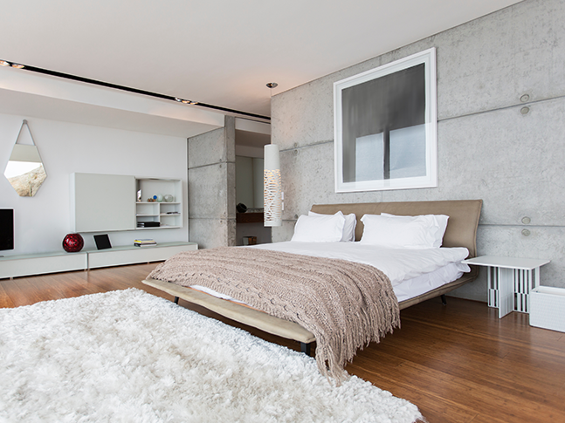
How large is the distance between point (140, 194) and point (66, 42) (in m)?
3.31

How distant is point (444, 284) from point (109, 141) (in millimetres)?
5977

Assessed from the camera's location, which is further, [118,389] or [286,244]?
[286,244]

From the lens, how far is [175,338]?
2391mm

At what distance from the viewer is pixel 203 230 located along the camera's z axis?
704 centimetres

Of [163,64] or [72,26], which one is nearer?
[72,26]

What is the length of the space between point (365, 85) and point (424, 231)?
2.06 meters

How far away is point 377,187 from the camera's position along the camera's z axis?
4274mm

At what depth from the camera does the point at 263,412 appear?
1.54 meters

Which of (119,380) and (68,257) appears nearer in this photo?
(119,380)

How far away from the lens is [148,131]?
6773 mm

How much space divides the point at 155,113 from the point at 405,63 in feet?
12.7

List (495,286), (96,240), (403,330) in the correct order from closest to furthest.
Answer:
(403,330)
(495,286)
(96,240)

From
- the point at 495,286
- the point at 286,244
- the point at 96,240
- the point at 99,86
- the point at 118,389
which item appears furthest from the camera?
the point at 96,240

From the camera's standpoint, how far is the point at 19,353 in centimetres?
217

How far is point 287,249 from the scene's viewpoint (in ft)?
11.0

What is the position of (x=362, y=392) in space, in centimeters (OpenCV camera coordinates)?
(38, 87, 170)

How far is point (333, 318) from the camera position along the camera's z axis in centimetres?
192

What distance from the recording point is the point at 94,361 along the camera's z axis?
2.04 metres

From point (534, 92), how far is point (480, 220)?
1213 mm

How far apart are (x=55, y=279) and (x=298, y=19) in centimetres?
461

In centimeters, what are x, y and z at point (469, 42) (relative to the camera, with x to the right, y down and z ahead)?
(184, -167, 353)

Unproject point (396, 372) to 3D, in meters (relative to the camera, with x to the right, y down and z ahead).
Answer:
(0.63, 0.90, 1.98)
